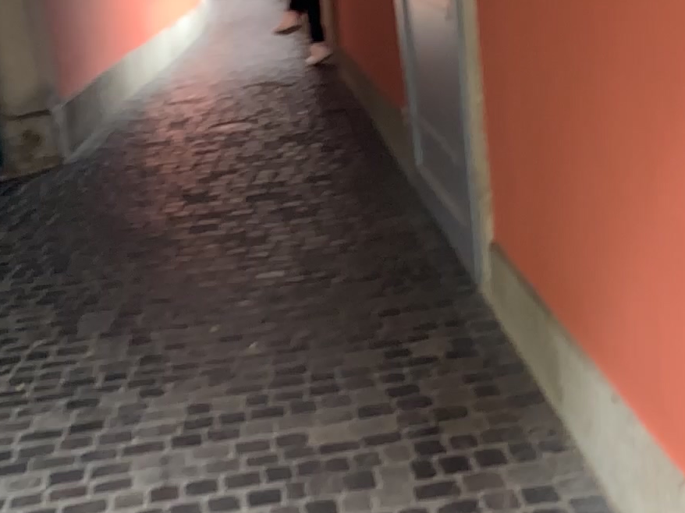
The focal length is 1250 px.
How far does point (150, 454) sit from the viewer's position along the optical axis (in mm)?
3319

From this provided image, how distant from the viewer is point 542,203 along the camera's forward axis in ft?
9.76

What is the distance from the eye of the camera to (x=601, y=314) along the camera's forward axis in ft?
8.59

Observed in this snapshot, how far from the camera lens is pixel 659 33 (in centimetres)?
205

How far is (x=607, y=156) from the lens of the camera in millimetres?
2444

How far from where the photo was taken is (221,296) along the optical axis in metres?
4.43

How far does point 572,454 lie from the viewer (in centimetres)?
299

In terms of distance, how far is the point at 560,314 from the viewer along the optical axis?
2.94m

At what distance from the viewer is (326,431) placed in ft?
10.9
